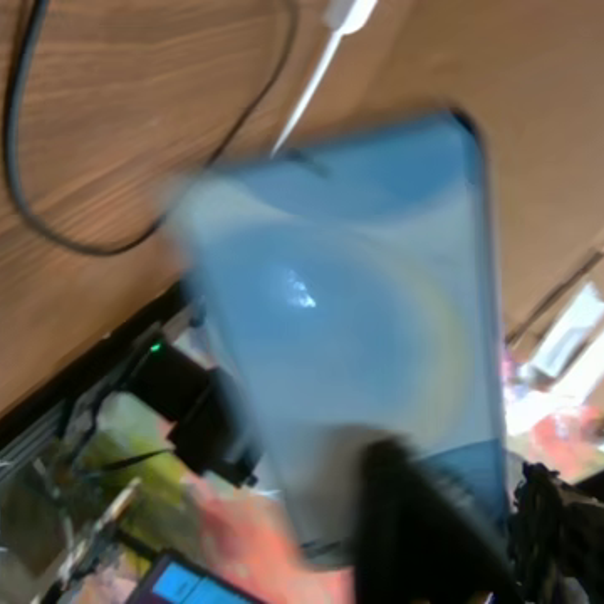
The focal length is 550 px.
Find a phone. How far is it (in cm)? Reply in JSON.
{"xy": [336, 240], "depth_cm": 13.2}
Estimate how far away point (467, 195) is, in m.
0.124
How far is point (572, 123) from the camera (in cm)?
75.2
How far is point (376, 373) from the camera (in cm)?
15.2
